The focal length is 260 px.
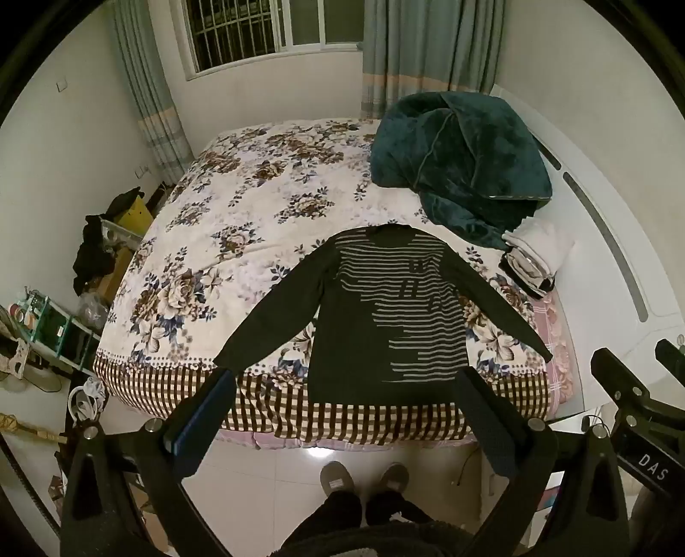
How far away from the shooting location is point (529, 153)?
0.816 metres

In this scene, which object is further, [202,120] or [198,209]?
[202,120]

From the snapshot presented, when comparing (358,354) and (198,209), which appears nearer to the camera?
(358,354)

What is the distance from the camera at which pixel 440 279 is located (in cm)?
84.6

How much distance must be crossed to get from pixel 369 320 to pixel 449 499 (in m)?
0.903

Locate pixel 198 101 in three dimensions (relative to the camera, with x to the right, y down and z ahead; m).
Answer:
(-1.157, -1.472, 1.422)

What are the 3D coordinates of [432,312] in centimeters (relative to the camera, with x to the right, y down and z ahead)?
(26.7, 7.2, 77.8)

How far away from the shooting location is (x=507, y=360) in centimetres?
68.2

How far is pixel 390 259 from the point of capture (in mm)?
892

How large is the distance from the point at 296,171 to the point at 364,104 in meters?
0.859

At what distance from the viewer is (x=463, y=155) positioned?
96.0 centimetres

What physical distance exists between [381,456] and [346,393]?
540 millimetres

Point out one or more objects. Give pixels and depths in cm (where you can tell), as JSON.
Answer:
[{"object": "white headboard", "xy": [617, 240]}, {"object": "dark green plush blanket", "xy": [463, 163], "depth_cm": 96.2}, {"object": "floral bedspread", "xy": [240, 205], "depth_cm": 105.7}]

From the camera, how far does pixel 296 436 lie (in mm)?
603

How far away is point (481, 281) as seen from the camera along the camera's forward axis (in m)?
0.830

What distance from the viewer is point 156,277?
85.4 centimetres

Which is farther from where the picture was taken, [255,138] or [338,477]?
[255,138]

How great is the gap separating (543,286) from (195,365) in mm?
1227
